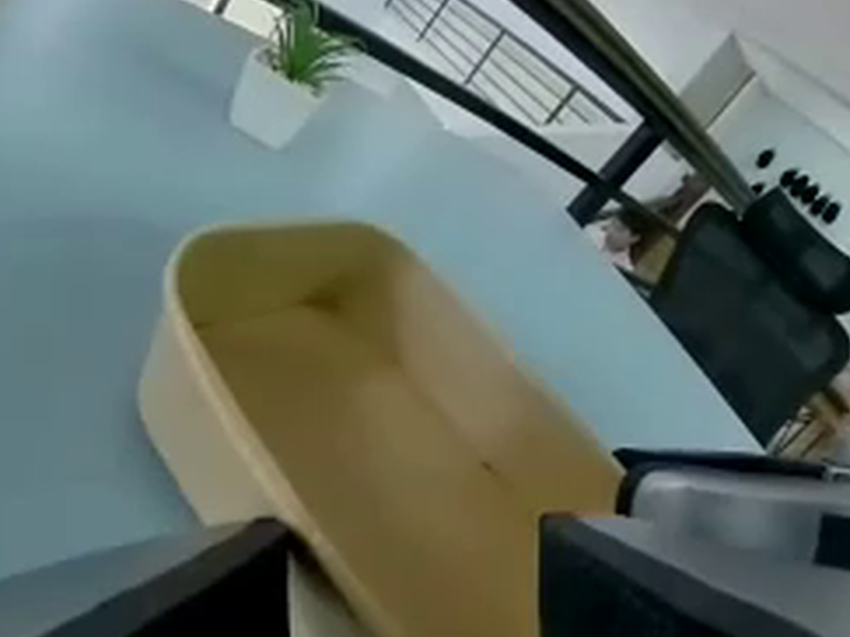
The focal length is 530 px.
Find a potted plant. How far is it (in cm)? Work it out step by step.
Position in the image: (281, 82)
Opposite edges: (249, 131), (320, 27)
Span in pixels = √((320 - 249)² + (131 - 27)²) = 126 px
Actual span ≈ 7.8 cm
Distance from the camera = focal length · actual span / span in pixels = 530 · 7.8 / 126 = 32.8 cm
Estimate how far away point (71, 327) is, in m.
0.149
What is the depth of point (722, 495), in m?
0.131
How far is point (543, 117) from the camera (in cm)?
506.1
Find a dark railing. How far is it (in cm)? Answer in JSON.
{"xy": [484, 64], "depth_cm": 558.4}
